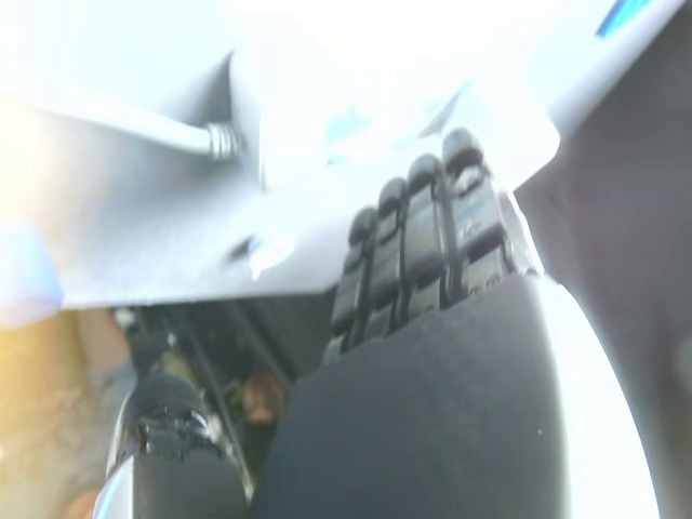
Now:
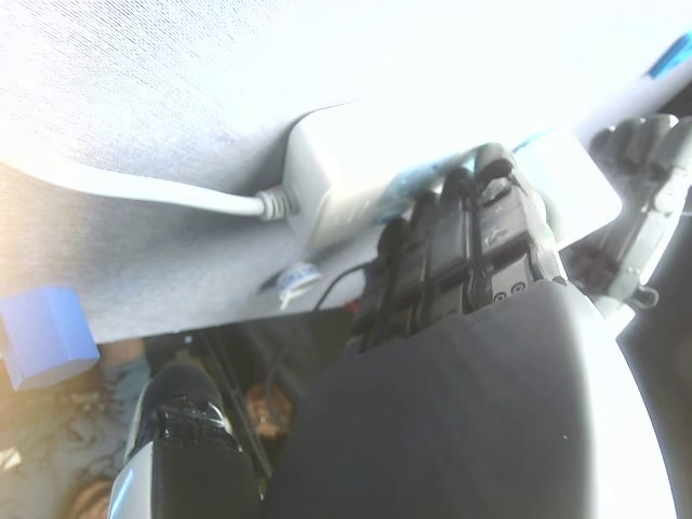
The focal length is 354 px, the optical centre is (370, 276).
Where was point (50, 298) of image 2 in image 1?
[14, 236]
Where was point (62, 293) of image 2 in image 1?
[26, 233]
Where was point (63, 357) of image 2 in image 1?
[30, 288]
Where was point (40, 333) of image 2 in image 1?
[6, 266]
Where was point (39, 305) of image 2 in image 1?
[4, 241]
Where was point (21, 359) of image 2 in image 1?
out of view
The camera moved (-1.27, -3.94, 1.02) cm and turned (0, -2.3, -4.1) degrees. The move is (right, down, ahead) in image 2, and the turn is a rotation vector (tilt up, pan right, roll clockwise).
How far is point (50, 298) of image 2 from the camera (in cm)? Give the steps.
Match in image 1: (14, 236)
Lens distortion: too large to triangulate
Estimated depth ≈ 15.4 cm
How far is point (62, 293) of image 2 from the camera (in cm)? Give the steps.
Match in image 1: (26, 233)
Lens distortion: small
Without the rotation = (26, 233) rotated by (0, 2.3, 4.1) degrees = (56, 211)
Parallax in y = 211 - 293 = -82 px
Pixels from centre = 211 - 276 = -65 px
Depth = (focal length · move down - pixels from centre · move ahead) / parallax = (354 · (-3.94) - (-65) · 1.02) / (-82) = (-1394.76 - (-66.3)) / (-82) = -1328.46 / (-82) = 16.2 cm
